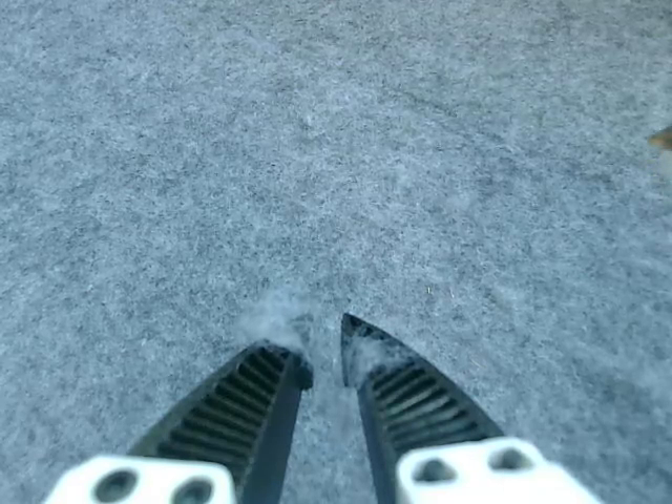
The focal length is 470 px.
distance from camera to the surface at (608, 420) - 0.15 meters
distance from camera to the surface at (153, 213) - 0.20 meters
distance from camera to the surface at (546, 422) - 0.15 meters
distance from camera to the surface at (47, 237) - 0.20 meters
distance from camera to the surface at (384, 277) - 0.18 meters
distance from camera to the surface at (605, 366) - 0.16 meters
